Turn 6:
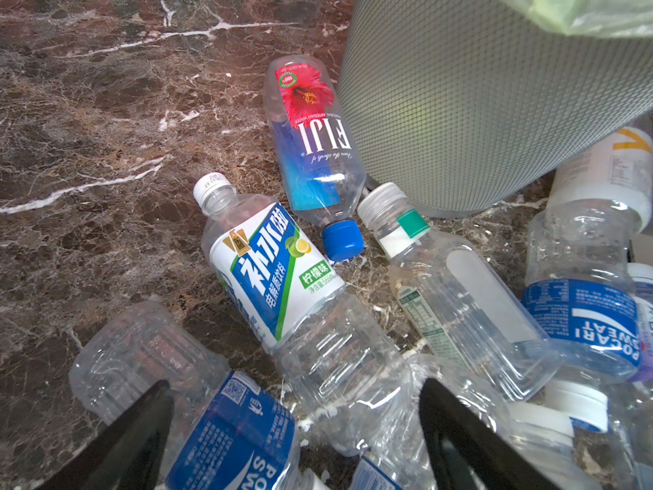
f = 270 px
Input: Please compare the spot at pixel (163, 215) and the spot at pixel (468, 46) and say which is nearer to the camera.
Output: The spot at pixel (468, 46).
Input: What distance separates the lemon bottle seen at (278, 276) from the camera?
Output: 0.169 m.
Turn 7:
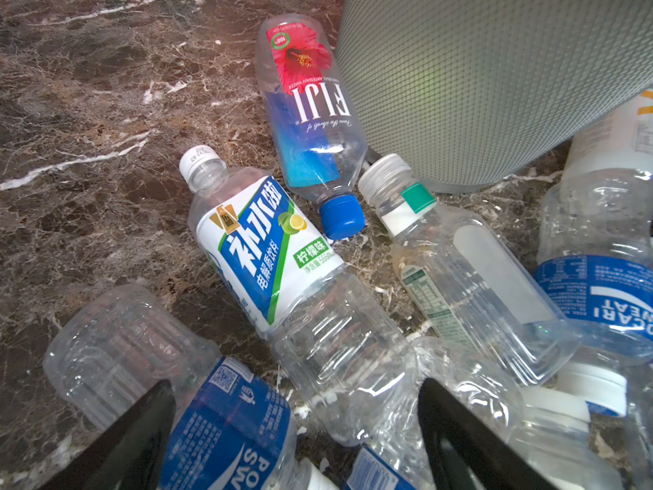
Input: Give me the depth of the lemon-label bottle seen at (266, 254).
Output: 0.153 m.
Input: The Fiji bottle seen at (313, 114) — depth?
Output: 0.190 m.
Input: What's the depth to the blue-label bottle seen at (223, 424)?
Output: 0.124 m.
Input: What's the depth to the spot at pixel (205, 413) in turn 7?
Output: 0.124 m.
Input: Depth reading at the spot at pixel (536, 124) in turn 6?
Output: 0.191 m.
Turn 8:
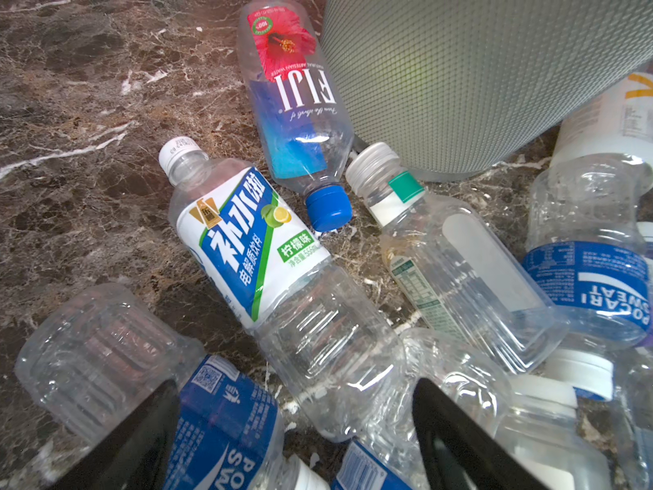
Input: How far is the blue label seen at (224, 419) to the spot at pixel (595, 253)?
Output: 0.250 m.
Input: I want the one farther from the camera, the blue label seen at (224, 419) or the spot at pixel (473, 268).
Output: The spot at pixel (473, 268).
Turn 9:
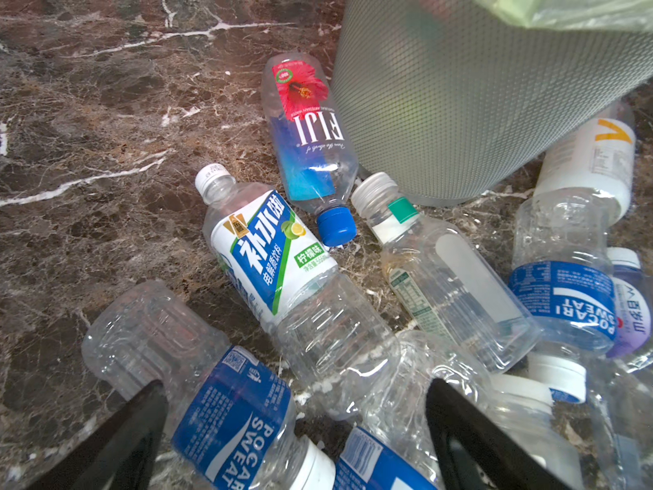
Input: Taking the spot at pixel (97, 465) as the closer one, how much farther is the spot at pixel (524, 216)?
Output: 0.237 m.
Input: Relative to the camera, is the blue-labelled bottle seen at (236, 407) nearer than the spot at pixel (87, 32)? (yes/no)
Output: Yes.
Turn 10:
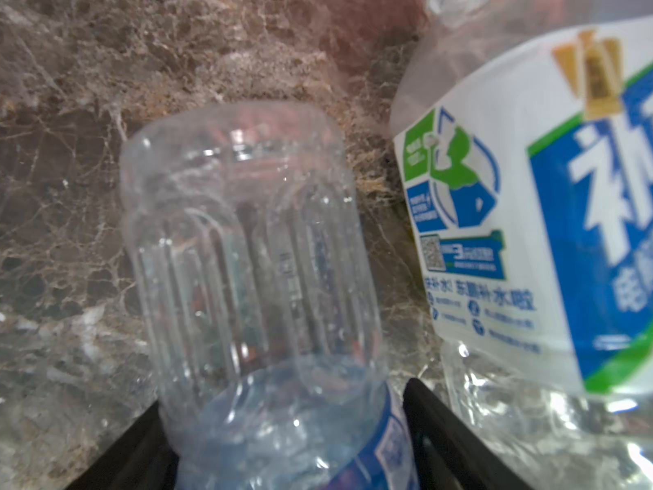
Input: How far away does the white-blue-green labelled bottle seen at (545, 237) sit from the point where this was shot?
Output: 0.066 m.
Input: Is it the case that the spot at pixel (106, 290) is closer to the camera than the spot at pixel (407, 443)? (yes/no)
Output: No.
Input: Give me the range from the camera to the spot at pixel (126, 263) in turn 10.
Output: 0.100 m.
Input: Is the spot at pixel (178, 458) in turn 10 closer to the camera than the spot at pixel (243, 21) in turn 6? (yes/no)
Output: Yes.
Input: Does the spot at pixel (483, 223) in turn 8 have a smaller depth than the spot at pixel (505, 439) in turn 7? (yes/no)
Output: No.
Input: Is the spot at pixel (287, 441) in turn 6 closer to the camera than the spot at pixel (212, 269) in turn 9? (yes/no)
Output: Yes.
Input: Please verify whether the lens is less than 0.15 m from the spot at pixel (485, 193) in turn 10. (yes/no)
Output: Yes.
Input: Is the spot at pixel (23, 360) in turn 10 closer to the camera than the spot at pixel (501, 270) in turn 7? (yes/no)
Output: Yes.
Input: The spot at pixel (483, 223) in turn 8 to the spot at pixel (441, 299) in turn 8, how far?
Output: 0.056 m.
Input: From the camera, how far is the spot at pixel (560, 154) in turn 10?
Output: 0.063 m.
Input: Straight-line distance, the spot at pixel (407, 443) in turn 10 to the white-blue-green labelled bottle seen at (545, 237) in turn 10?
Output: 0.055 m.
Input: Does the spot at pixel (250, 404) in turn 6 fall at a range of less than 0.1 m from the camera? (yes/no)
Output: No.
